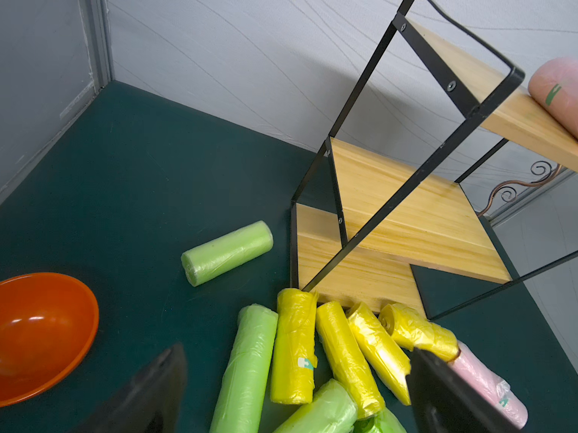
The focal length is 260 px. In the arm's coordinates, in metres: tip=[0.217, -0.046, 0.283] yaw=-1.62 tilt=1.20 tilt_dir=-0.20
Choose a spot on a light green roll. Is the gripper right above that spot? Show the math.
Light green roll: pixel (237, 414)
Going straight down, the gripper lands at: (210, 420)
Error right in the image ≈ 0.025 m
Error up in the image ≈ 0.004 m
Image right, in the arm's axes = (cos(yaw), sin(yaw)) = (cos(-1.62), sin(-1.62)) = (-0.049, -0.999)
Image up, in the arm's axes = (-sin(yaw), cos(yaw)) = (0.999, -0.049)
Move = error right × image right + error up × image up = 0.025 × (-0.049, -0.999) + 0.004 × (0.999, -0.049) = (0.003, -0.025) m
New position = tip + move = (0.217, -0.046) + (0.003, -0.025) = (0.220, -0.071) m
Distance to move = √(0.003² + (-0.025)²) = 0.025 m
Lined up (within 0.02 m)? 0.025 ≥ 0.02, so no
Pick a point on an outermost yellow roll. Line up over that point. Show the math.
Outermost yellow roll: pixel (295, 360)
Going straight down, the gripper lands at: (210, 420)
Error right in the image ≈ 0.088 m
Error up in the image ≈ 0.057 m
Image right, in the arm's axes = (cos(yaw), sin(yaw)) = (cos(-1.62), sin(-1.62)) = (-0.049, -0.999)
Image up, in the arm's axes = (-sin(yaw), cos(yaw)) = (0.999, -0.049)
Move = error right × image right + error up × image up = 0.088 × (-0.049, -0.999) + 0.057 × (0.999, -0.049) = (0.053, -0.091) m
New position = tip + move = (0.217, -0.046) + (0.053, -0.091) = (0.270, -0.137) m
Distance to move = √(0.053² + (-0.091)²) = 0.105 m
Lined up before moving (within 0.02 m)? 0.105 ≥ 0.02, so no
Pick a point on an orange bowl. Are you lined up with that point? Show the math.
Orange bowl: pixel (17, 336)
Going straight down, the gripper lands at: (210, 420)
Error right in the image ≈ -0.204 m
Error up in the image ≈ 0.058 m
Image right, in the arm's axes = (cos(yaw), sin(yaw)) = (cos(-1.62), sin(-1.62)) = (-0.049, -0.999)
Image up, in the arm's axes = (-sin(yaw), cos(yaw)) = (0.999, -0.049)
Move = error right × image right + error up × image up = -0.204 × (-0.049, -0.999) + 0.058 × (0.999, -0.049) = (0.068, 0.201) m
New position = tip + move = (0.217, -0.046) + (0.068, 0.201) = (0.285, 0.155) m
Distance to move = √(0.068² + 0.201²) = 0.212 m
Lined up (within 0.02 m)? 0.212 ≥ 0.02, so no
